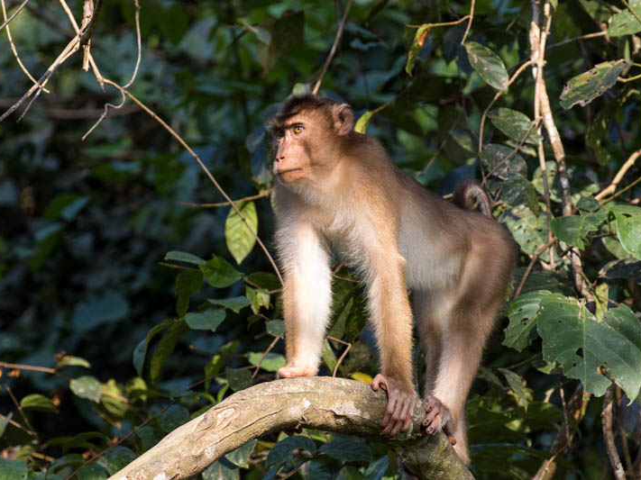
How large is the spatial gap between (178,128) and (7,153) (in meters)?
1.69

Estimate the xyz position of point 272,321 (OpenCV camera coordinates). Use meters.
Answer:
(-0.22, 0.38, 7.69)

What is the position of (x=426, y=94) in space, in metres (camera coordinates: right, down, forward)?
(0.61, -0.84, 9.58)

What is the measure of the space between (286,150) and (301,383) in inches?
89.8

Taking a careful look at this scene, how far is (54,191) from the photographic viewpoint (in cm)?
1591

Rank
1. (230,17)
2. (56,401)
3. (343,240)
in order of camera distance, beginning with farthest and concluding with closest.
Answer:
(230,17) > (56,401) > (343,240)

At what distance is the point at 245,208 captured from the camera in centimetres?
865

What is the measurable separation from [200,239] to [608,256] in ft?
18.0

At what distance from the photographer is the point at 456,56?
28.7ft

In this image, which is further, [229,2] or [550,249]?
[229,2]

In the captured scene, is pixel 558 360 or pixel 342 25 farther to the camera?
pixel 342 25

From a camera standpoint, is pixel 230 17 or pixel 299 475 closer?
pixel 299 475

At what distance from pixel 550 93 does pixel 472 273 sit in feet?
15.0

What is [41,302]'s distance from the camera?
1530 cm

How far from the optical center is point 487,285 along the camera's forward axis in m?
7.82

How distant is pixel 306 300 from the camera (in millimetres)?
7429

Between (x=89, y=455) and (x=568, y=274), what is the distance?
248 cm

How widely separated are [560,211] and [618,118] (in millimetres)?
1468

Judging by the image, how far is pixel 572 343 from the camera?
600 centimetres

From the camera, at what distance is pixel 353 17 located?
13.3 meters

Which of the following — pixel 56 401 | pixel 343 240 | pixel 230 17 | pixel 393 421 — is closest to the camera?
pixel 393 421

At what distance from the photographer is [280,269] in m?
7.96

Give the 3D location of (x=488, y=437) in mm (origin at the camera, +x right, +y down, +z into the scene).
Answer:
(819, 964, 8133)
